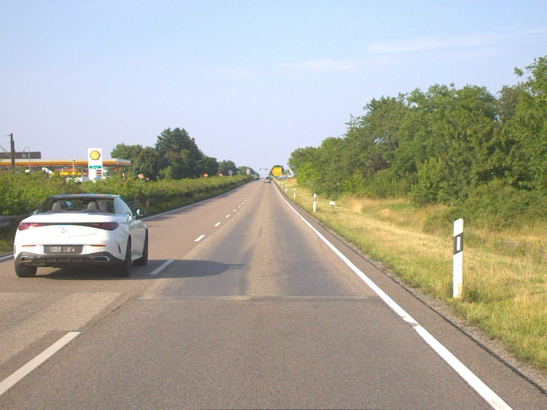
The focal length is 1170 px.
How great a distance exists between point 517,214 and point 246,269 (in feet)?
103

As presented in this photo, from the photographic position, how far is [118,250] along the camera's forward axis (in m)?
17.7

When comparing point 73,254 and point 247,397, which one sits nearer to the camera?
point 247,397

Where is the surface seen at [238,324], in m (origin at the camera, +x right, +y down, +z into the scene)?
(-0.39, 1.31, 12.93)

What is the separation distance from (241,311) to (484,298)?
366cm

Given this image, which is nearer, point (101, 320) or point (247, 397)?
point (247, 397)

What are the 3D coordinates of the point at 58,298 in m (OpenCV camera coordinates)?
(-2.92, 1.26, 15.98)

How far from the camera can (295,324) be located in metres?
12.9

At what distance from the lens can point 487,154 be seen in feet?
192

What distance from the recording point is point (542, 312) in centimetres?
1475

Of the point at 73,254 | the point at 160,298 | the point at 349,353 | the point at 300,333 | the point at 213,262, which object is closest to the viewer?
the point at 349,353

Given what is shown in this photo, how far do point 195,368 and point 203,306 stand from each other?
195 inches

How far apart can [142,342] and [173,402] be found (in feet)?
10.1

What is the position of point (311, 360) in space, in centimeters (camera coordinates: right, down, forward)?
(34, 137, 1040)

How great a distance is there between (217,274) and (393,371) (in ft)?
36.0

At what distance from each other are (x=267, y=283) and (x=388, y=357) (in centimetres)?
812

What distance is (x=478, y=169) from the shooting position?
59546 millimetres

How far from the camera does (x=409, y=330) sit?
12285 millimetres

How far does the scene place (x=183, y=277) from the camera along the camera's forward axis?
64.4 ft

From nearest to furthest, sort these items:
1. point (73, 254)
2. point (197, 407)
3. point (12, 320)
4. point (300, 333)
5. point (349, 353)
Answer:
point (197, 407) → point (349, 353) → point (300, 333) → point (12, 320) → point (73, 254)

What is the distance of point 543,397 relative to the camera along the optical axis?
28.2 ft

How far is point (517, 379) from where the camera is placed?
940 centimetres

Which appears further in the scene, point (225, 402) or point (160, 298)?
point (160, 298)
